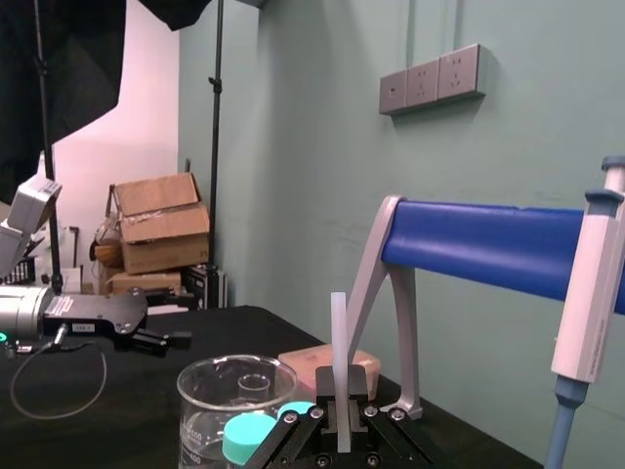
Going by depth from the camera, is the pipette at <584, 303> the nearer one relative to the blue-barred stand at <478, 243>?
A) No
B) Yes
B) Yes
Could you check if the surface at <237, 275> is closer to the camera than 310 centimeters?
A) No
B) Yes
B) Yes
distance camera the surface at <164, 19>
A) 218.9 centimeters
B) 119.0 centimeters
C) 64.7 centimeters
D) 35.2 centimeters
B) 119.0 centimeters
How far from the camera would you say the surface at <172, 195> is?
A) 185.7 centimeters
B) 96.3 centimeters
A) 185.7 centimeters
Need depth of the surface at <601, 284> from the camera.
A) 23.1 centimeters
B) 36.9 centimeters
A) 23.1 centimeters
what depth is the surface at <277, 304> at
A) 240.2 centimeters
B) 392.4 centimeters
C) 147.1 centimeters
C) 147.1 centimeters
